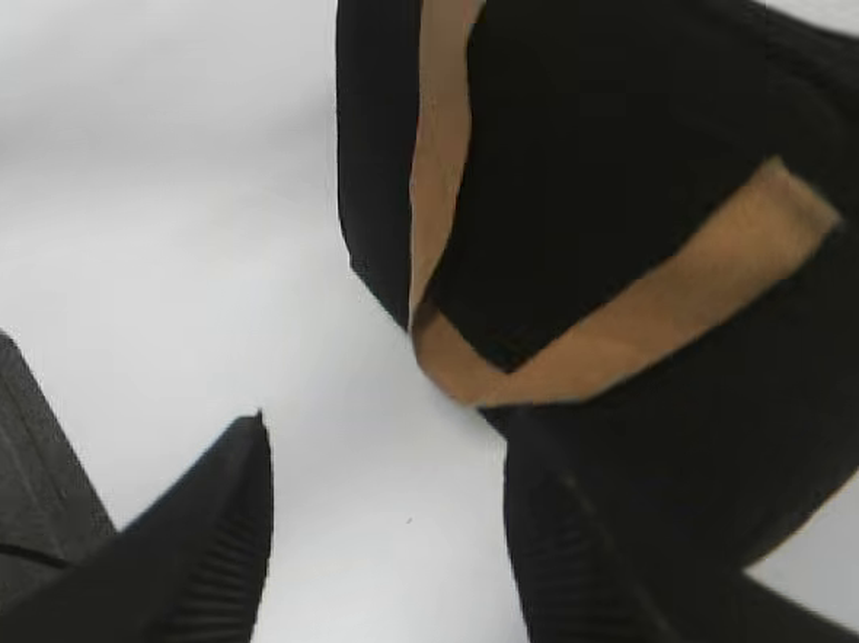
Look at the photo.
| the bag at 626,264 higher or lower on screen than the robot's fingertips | higher |
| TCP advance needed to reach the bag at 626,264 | 11cm |
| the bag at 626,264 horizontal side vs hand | right |
